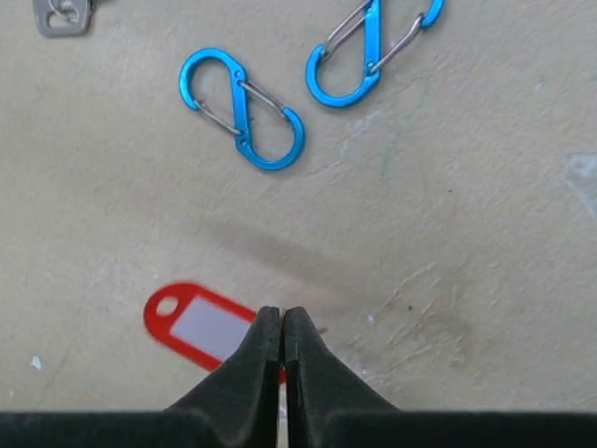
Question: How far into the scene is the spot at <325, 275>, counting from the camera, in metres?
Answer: 0.189 metres

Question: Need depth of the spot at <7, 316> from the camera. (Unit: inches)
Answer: 8.8 inches

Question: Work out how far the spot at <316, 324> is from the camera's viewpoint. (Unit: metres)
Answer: 0.192 metres

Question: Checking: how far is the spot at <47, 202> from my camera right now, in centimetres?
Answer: 21.3 centimetres

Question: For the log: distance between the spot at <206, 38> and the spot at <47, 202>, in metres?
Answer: 0.091 metres

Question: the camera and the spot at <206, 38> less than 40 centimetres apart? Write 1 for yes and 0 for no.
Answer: 1

